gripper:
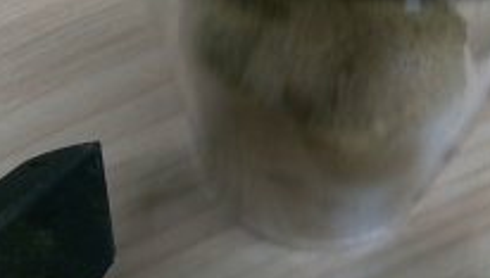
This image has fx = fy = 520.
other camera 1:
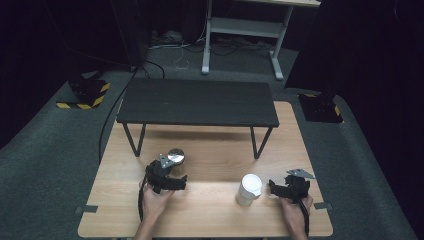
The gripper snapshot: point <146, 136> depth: 6.0 inches
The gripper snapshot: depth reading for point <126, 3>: 6.6 inches
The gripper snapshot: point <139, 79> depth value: 6.3 inches
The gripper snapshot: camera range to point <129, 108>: 6.2 inches
